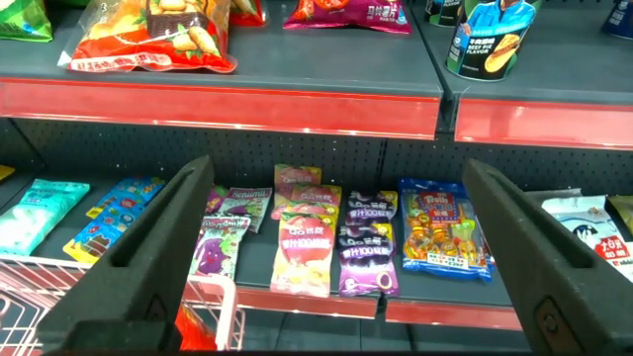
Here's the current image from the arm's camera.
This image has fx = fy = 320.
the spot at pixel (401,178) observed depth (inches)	30
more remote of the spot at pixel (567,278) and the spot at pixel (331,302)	spot at pixel (331,302)
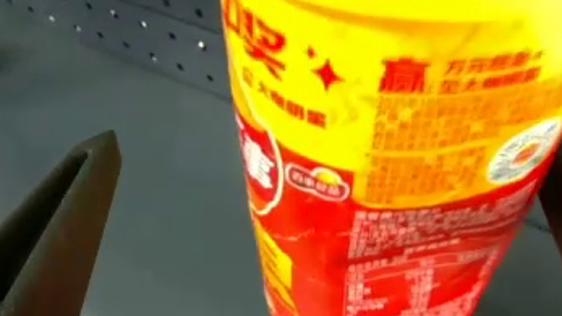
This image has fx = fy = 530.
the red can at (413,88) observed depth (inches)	3
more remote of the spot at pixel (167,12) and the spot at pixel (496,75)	spot at pixel (167,12)
